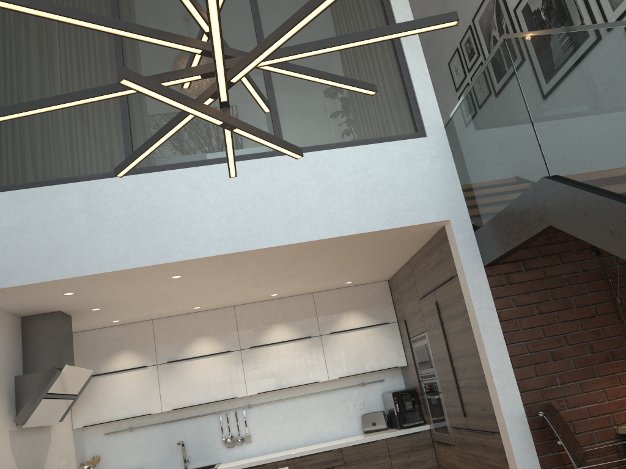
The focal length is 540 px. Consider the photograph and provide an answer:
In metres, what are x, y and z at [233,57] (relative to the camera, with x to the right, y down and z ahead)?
(-0.20, -0.45, 1.38)

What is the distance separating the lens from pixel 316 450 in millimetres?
5198

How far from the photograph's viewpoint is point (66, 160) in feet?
13.1

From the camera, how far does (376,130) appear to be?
4311 millimetres

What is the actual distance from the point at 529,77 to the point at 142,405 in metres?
4.58

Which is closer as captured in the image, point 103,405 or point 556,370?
point 556,370

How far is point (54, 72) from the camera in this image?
421cm

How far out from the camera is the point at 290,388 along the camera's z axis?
564 cm

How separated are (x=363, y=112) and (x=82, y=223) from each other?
2286 millimetres

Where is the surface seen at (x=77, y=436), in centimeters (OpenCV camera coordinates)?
(-236, 203, 543)

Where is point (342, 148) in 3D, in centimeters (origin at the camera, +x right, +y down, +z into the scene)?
(22, -67, 419)

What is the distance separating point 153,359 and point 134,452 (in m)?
0.99

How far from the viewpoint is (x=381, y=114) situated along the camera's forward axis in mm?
4361

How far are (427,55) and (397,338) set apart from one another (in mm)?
3992

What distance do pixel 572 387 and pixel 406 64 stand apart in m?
2.78

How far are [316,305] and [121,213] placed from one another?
2641 mm

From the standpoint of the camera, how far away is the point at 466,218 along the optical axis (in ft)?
13.5

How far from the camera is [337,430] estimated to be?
19.2 ft

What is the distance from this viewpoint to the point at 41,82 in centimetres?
417

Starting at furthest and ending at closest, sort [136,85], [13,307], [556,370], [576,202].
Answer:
1. [13,307]
2. [556,370]
3. [576,202]
4. [136,85]

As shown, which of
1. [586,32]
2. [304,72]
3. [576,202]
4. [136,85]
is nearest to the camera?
[136,85]

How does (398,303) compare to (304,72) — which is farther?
(398,303)
